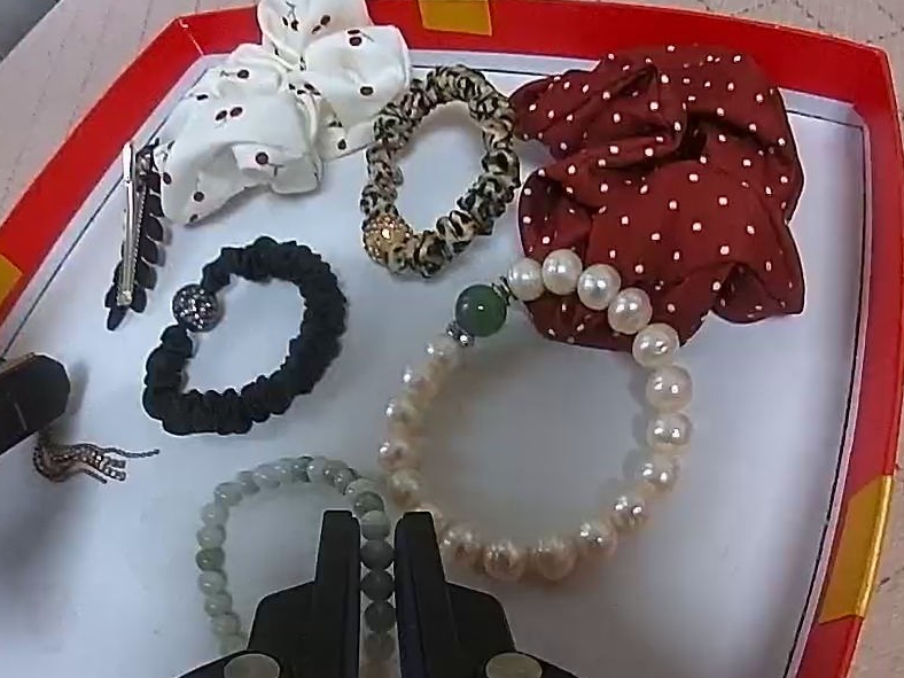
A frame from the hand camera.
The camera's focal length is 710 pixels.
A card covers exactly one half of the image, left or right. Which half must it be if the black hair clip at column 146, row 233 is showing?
right
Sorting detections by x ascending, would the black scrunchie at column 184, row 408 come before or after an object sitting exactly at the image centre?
before
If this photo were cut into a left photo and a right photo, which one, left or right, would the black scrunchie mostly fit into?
left
